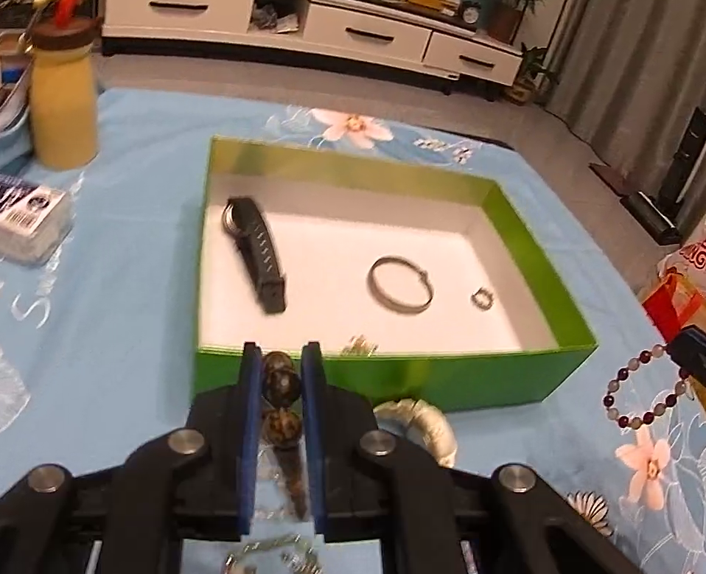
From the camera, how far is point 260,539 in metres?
0.218

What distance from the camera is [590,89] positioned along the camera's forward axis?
2.326 m

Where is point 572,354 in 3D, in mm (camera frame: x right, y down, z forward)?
(157, 50, 293)

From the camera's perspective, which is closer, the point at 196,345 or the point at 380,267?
the point at 196,345

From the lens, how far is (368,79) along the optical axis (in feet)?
6.589

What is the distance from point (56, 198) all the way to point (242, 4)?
161.9cm

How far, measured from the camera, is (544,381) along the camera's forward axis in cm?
31.6

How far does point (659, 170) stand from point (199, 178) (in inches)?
96.83

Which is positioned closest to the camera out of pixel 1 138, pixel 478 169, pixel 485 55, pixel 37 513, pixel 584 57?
pixel 37 513

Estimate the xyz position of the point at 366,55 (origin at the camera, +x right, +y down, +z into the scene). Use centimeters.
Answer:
(9.0, -103.6, 186.2)

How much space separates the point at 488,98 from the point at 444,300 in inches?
92.94

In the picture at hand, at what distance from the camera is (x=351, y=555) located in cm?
22.7

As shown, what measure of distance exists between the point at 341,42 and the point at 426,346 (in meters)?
1.807

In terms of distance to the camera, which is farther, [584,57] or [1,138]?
[584,57]

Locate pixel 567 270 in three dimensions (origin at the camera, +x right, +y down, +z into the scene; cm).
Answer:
(25.8, -1.3, 49.8)

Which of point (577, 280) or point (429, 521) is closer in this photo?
point (429, 521)

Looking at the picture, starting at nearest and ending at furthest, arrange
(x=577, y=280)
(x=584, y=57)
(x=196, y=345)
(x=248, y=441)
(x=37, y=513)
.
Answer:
1. (x=37, y=513)
2. (x=248, y=441)
3. (x=196, y=345)
4. (x=577, y=280)
5. (x=584, y=57)

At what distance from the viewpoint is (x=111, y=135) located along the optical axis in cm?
41.7

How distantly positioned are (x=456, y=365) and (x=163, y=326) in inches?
7.59

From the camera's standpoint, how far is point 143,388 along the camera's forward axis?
0.254m

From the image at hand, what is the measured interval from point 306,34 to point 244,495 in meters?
1.983

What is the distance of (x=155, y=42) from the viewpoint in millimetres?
1547

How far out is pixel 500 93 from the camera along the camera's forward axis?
242.6cm
